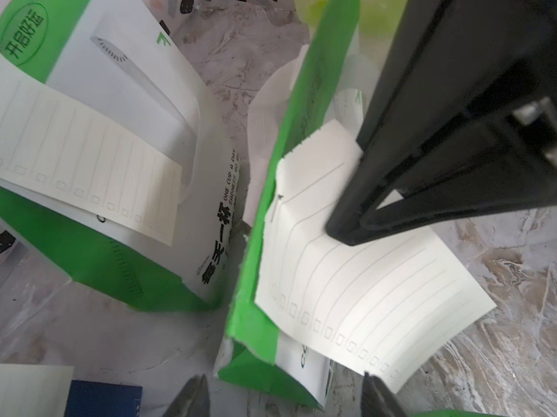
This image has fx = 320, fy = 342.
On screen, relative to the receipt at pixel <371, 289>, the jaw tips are lower.
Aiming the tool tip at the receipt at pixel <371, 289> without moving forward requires 3.4 cm to the right and 0.1 cm up.
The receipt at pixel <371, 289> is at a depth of 13.2 cm.
